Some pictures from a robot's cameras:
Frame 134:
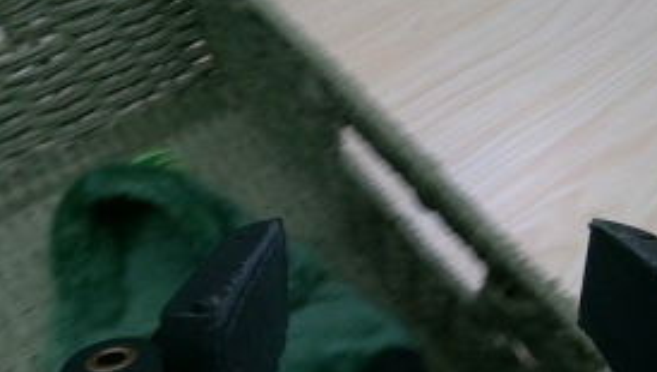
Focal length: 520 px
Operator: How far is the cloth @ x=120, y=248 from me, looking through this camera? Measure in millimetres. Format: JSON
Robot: {"answer_mm": 248}
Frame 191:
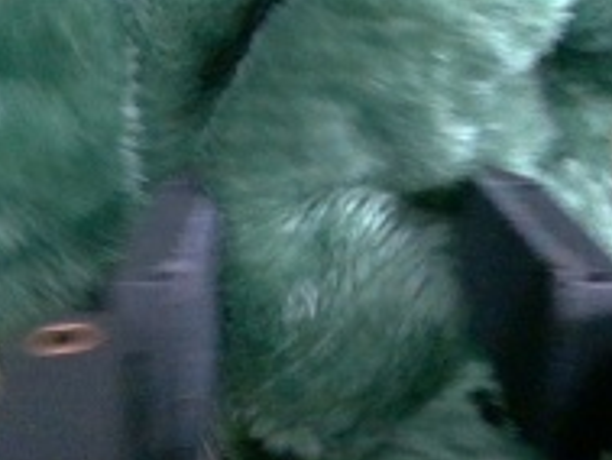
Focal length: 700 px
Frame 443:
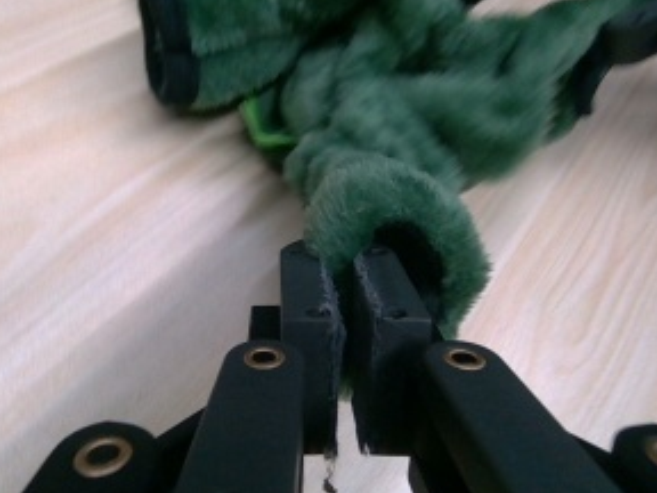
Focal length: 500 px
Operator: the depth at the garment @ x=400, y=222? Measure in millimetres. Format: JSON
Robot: {"answer_mm": 111}
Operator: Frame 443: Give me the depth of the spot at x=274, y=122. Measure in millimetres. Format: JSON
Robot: {"answer_mm": 193}
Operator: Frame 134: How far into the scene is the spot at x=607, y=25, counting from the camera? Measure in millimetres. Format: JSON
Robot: {"answer_mm": 357}
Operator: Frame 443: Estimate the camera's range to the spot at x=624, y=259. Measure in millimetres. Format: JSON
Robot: {"answer_mm": 230}
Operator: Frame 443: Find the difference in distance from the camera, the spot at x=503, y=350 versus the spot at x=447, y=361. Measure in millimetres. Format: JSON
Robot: {"answer_mm": 111}
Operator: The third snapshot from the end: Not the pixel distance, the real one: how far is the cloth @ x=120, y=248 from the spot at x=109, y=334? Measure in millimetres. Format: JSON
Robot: {"answer_mm": 39}
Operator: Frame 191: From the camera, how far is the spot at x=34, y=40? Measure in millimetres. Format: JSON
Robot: {"answer_mm": 90}
